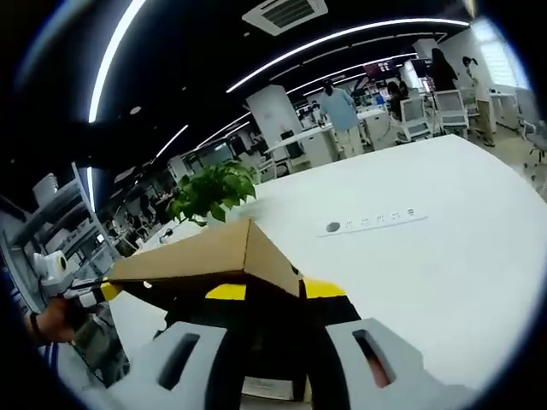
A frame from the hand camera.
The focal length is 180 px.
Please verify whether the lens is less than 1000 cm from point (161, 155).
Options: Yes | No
Yes
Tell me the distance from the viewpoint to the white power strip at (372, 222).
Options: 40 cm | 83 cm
40 cm
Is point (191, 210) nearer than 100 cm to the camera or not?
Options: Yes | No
Yes
